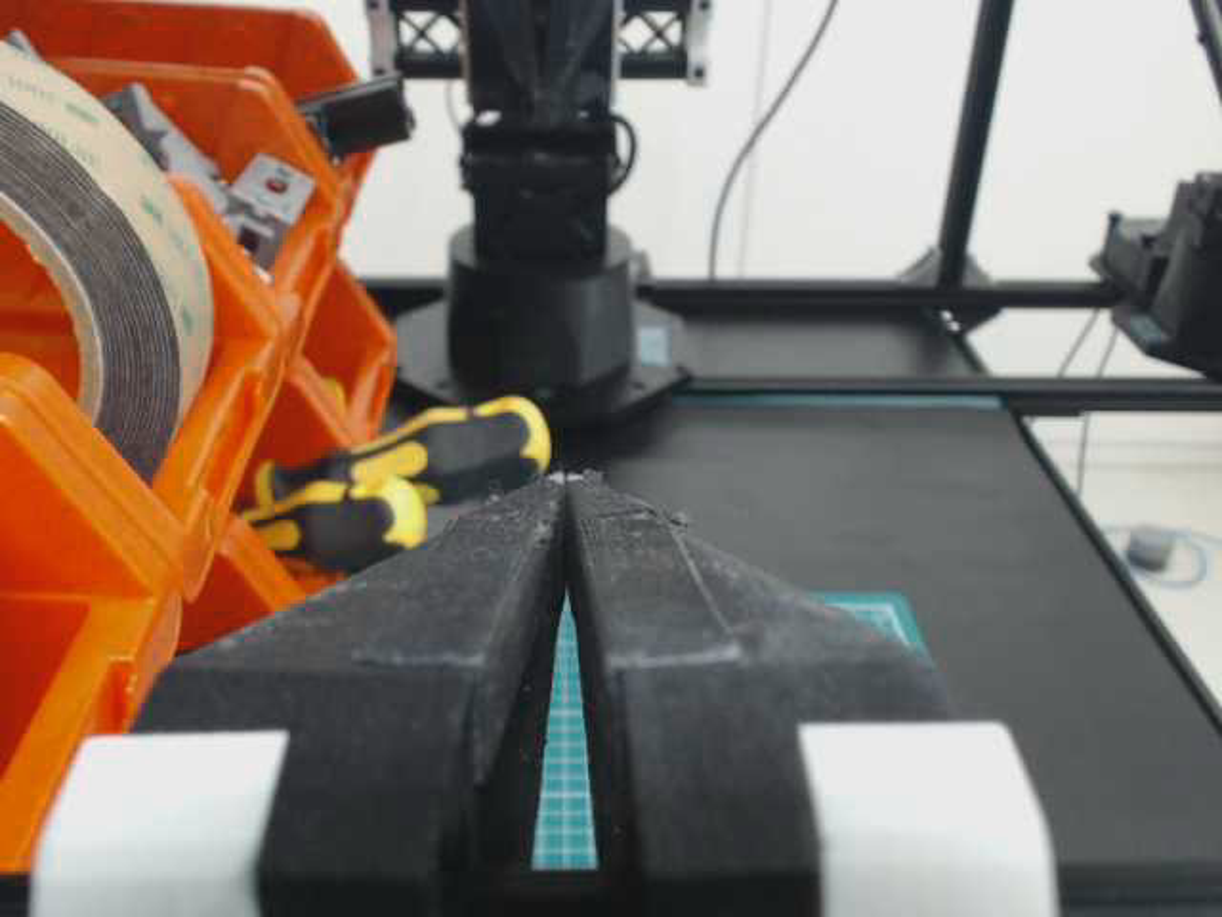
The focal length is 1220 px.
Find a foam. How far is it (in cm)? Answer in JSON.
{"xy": [105, 287], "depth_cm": 24.1}
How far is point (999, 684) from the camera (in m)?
0.583
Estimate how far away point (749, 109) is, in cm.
187.2
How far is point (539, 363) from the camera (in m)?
0.778
